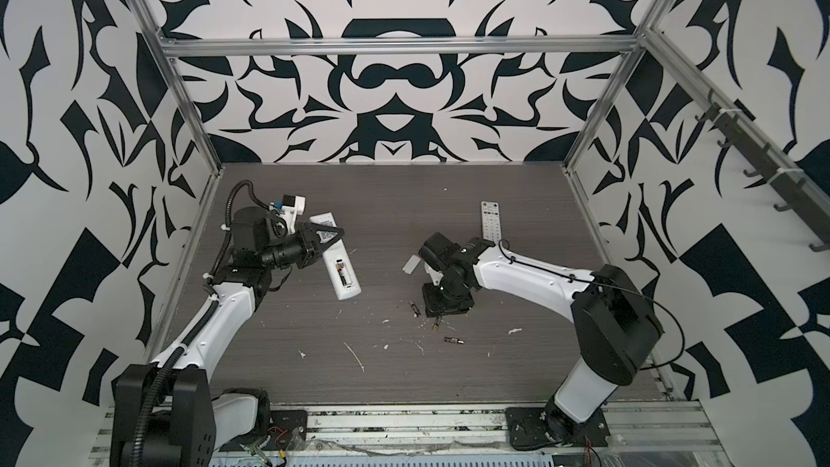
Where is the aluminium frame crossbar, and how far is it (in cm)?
(168, 46), 93.9 cm
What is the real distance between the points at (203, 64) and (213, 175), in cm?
38.9
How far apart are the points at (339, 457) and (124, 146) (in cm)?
79.8
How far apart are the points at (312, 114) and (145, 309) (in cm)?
67.6
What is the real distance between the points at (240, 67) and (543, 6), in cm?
78.6
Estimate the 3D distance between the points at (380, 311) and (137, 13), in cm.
90.2
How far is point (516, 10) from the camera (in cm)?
90.1
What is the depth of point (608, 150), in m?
1.09
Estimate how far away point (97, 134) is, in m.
0.76
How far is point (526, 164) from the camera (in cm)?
126.2
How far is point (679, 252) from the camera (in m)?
0.83
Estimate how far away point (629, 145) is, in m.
1.00
